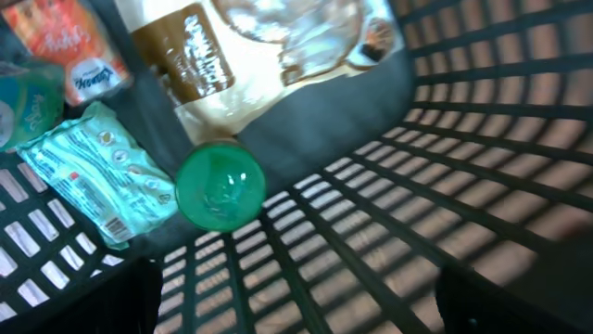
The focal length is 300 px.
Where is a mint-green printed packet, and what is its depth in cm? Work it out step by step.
Location: (97, 172)
Edge pixels: (59, 125), (149, 230)
Size in pixels = √((149 − 59)² + (230 − 125)²) = 138 px
True size ≈ 11.2 cm
Depth = focal length × true size ÷ size in pixels = 300 × 11.2 ÷ 138 = 24.3 cm
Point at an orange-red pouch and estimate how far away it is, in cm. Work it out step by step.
Location: (80, 42)
Edge pixels: (47, 61), (98, 21)
Size in pixels = √((98 − 47)² + (61 − 21)²) = 65 px
True size ≈ 4.8 cm
Depth = focal length × true size ÷ size in pixels = 300 × 4.8 ÷ 65 = 22.2 cm
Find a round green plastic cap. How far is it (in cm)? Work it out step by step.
Location: (220, 186)
Edge pixels: (217, 142), (223, 232)
Size in pixels = √((223 − 217)² + (232 − 142)²) = 90 px
True size ≈ 6.6 cm
Depth = focal length × true size ÷ size in pixels = 300 × 6.6 ÷ 90 = 22.0 cm
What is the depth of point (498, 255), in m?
0.145
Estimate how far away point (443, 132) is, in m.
0.268
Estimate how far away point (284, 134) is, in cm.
31.0
